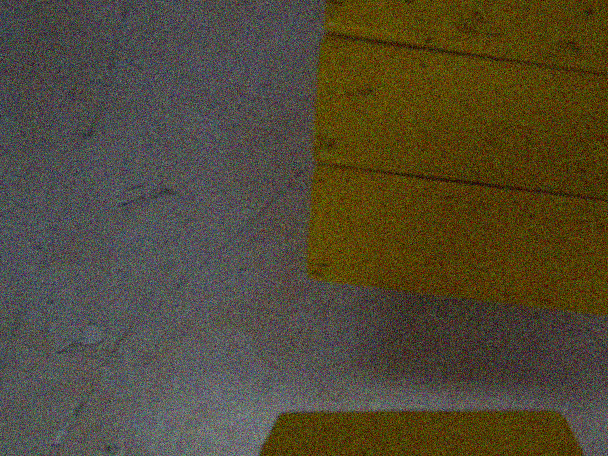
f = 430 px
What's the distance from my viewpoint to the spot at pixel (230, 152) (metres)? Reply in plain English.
The spot at pixel (230, 152) sits about 0.141 metres away.
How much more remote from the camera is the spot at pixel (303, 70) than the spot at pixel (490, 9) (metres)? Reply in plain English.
0.025 metres farther.
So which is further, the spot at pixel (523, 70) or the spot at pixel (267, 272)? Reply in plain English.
It would be the spot at pixel (267, 272).
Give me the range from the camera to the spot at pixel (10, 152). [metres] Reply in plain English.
That's 0.155 metres.
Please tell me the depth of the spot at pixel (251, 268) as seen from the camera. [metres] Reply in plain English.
Depth: 0.141 metres.
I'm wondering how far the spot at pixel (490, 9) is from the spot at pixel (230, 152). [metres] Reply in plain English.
Just about 0.083 metres.
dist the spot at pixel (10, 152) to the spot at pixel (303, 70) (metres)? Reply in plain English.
0.090 metres or so.
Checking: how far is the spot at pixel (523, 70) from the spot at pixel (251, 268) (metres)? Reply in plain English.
I get 0.096 metres.
